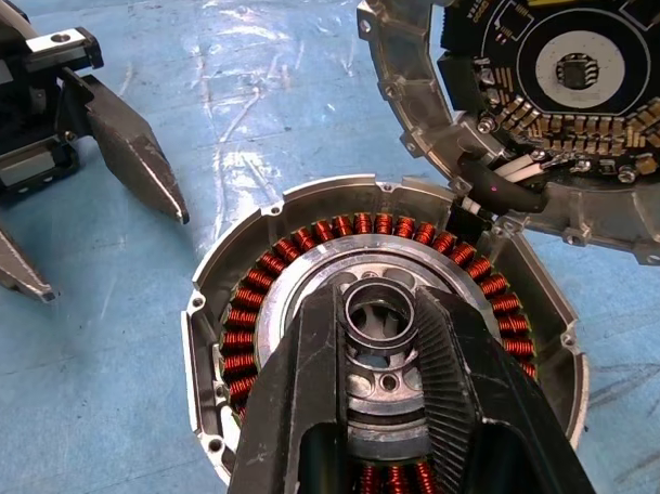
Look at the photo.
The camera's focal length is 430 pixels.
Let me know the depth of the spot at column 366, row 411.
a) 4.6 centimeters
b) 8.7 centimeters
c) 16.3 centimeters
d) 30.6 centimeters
b
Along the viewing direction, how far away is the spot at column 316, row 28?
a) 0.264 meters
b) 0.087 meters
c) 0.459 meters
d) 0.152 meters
a
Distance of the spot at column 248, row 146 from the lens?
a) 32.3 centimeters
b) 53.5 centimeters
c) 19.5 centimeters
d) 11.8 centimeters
c
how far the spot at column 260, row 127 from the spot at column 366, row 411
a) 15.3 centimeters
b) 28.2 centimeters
a
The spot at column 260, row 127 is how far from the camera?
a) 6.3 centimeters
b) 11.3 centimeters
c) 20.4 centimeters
c
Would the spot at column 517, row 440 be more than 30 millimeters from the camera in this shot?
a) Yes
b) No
a
